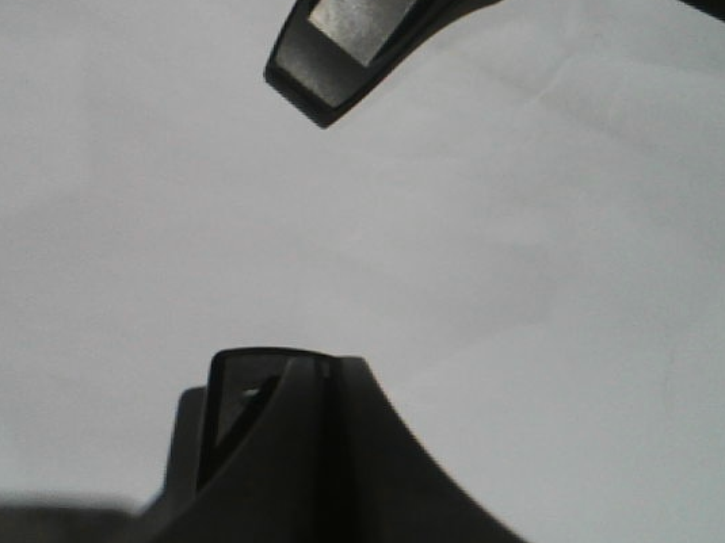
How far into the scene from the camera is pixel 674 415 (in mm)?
245

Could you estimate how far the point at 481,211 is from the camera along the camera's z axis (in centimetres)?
24.7

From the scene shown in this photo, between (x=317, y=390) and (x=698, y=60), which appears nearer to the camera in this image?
(x=317, y=390)

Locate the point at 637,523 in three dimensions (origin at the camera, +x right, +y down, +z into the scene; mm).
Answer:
(85, 78, 220)

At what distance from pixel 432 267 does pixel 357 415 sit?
0.14 m

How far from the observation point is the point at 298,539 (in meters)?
0.07

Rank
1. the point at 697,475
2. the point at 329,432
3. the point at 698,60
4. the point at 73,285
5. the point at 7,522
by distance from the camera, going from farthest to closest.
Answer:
the point at 698,60
the point at 697,475
the point at 73,285
the point at 7,522
the point at 329,432

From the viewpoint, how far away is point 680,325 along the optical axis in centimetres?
25.4

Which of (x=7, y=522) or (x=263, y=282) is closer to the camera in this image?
(x=7, y=522)

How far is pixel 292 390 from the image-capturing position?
0.10 metres

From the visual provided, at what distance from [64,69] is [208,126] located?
5.4 cm

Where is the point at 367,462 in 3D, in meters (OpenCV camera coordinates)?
(0.001, 0.024, 0.086)

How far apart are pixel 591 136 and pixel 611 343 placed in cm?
8.0

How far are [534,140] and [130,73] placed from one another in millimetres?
151

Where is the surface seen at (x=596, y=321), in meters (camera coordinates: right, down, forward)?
(0.083, 0.018, 0.248)

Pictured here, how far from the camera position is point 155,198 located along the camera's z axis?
0.22 m

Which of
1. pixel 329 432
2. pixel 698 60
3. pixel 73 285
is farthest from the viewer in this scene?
pixel 698 60

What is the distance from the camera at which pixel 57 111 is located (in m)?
0.23

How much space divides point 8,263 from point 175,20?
0.10 meters

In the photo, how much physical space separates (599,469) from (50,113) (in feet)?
0.72

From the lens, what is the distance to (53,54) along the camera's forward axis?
0.754 feet

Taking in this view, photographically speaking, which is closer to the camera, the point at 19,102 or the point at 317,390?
the point at 317,390

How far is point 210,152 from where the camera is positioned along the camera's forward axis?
0.759 ft
